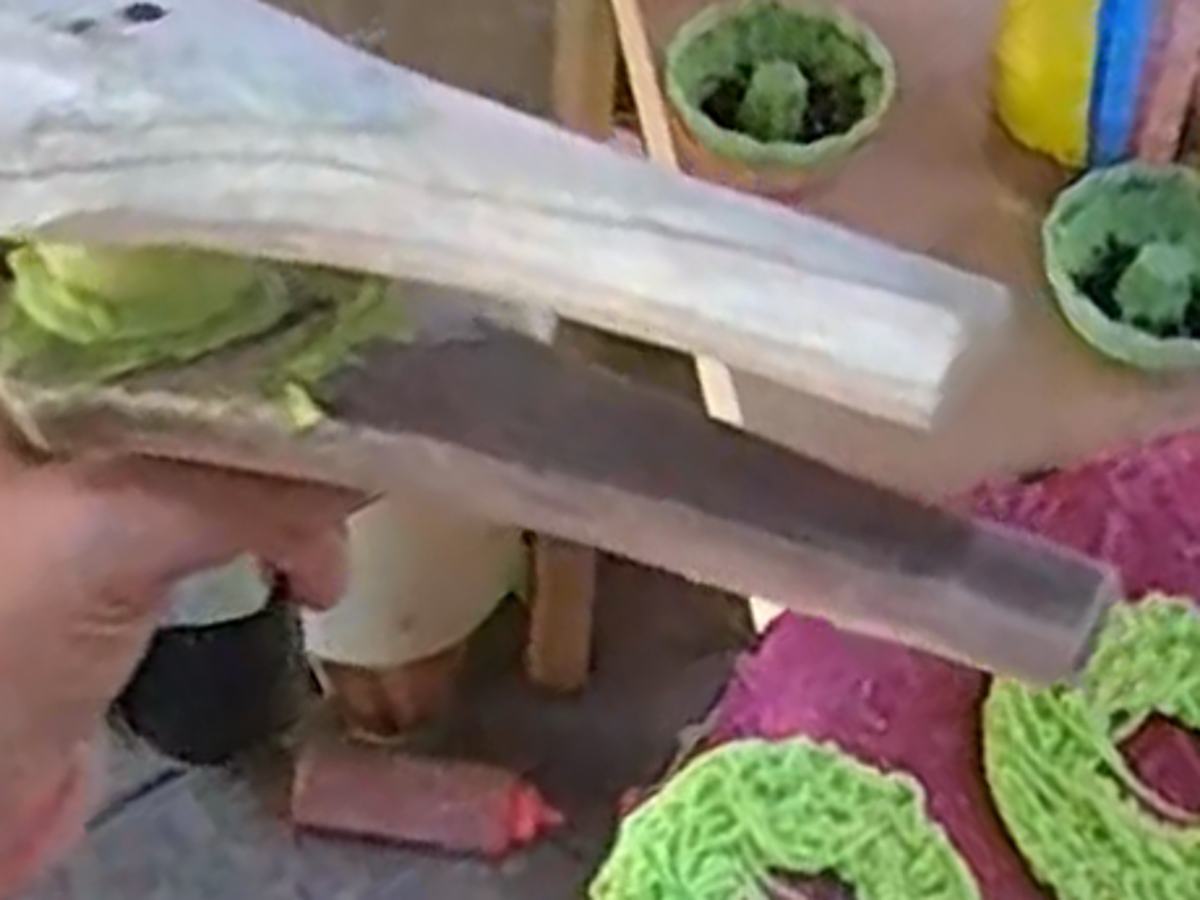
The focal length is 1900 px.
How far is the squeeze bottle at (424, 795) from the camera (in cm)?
139.5
